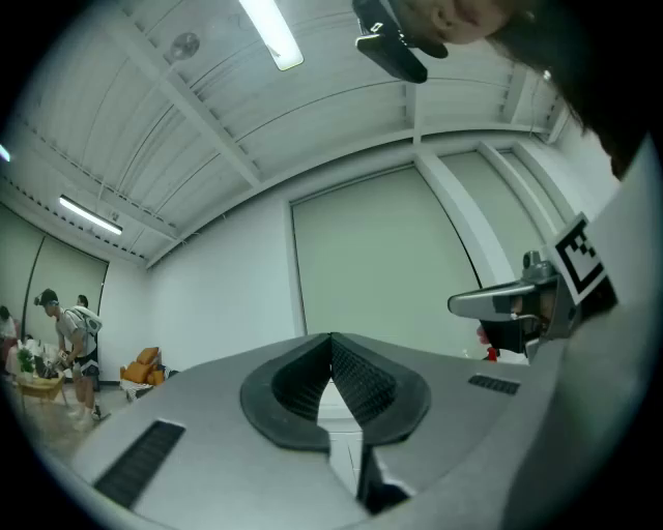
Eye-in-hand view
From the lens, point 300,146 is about 150.7cm away.
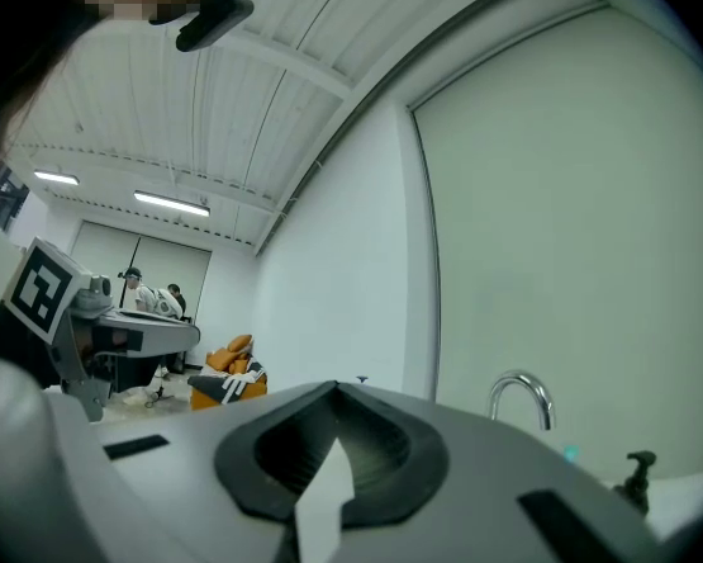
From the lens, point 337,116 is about 127.9cm away.
